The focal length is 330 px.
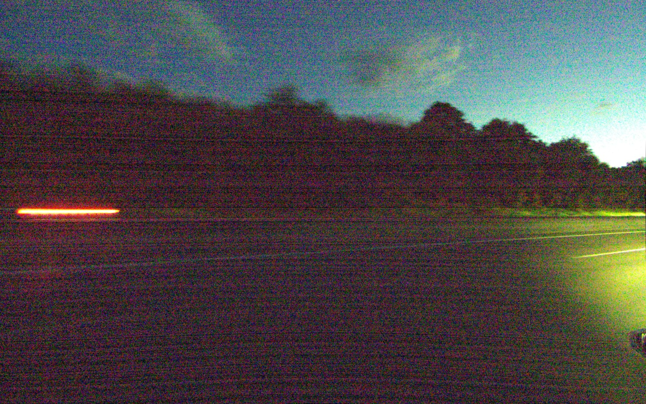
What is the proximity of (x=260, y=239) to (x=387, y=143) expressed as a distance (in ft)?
109

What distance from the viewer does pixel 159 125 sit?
88.5 feet

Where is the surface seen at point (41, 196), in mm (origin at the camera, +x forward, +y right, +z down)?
(24580, -21082, -570)

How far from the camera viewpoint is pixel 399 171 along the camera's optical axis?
4328 centimetres

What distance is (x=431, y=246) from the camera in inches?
458

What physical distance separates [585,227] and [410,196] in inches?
964

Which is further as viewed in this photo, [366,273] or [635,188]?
[635,188]

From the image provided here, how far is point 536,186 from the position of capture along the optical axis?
177 ft

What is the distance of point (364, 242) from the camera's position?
11.9 metres

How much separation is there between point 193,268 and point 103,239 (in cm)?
276

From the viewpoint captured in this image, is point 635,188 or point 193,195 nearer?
point 193,195

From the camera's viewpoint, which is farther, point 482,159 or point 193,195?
point 482,159

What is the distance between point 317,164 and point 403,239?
27.2m

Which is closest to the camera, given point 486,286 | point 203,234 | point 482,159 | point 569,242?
point 486,286

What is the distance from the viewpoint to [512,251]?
10791 mm

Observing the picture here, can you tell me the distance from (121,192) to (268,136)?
13658 mm

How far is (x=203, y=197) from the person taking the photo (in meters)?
31.8

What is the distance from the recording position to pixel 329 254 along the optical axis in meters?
9.49

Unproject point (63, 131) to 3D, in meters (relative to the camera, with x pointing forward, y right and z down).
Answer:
(25.14, -19.88, -5.33)

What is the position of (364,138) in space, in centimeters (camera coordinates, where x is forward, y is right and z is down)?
(3775, 446, -723)

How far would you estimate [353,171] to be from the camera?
131ft

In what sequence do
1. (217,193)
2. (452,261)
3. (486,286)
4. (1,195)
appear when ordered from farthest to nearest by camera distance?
(217,193), (1,195), (452,261), (486,286)

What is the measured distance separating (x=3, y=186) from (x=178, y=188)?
37.6 ft
